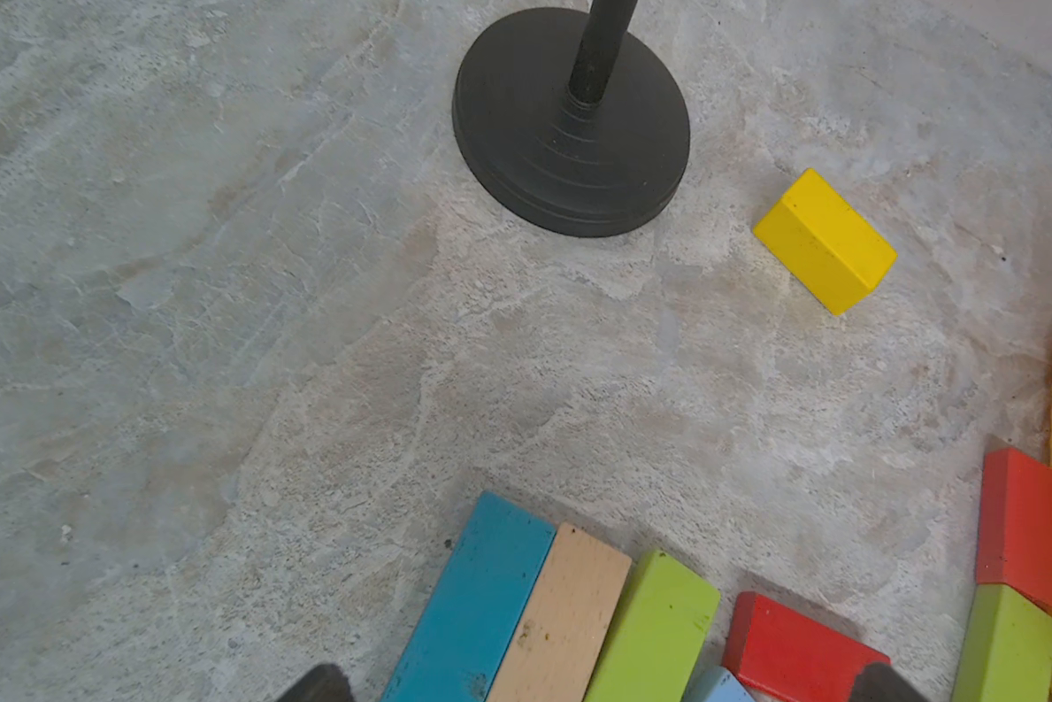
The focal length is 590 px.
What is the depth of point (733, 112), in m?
0.31
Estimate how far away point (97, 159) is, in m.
0.21
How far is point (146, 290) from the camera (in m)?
0.21
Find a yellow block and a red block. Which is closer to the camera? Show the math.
Yellow block: pixel (813, 229), depth: about 26.3 cm
Red block: pixel (789, 658), depth: about 21.1 cm
Comparison: 21.1 < 26.3
Closer: red block
